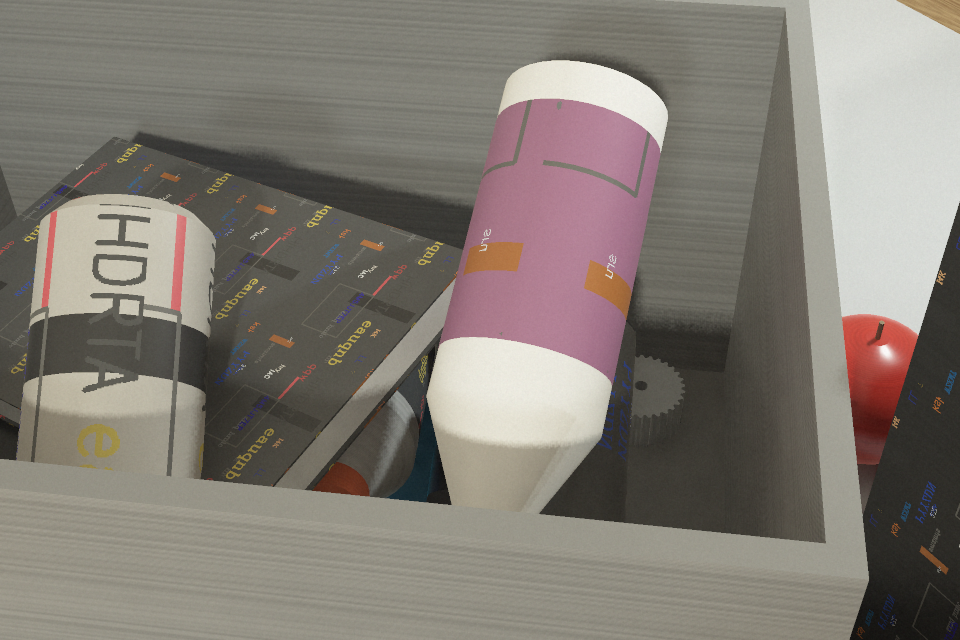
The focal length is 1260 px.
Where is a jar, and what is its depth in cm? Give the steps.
Pixel: (119, 338)
Opposite edges: (30, 323), (209, 341)
Apparent size = sqrt((209 - 30)^2 + (341 - 323)^2) = 180 px
Physical size ≈ 5.9 cm
Distance from the camera = focal length * physical size / apparent size = 1260 * 5.9 / 180 = 41.3 cm
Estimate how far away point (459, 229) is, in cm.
63.3
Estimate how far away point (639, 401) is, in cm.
62.9
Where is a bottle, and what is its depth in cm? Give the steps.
Pixel: (544, 283)
Opposite edges: (458, 270), (628, 306)
Apparent size = sqrt((628 - 458)^2 + (306 - 270)^2) = 174 px
Physical size ≈ 5.9 cm
Distance from the camera = focal length * physical size / apparent size = 1260 * 5.9 / 174 = 42.7 cm
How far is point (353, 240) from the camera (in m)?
0.500
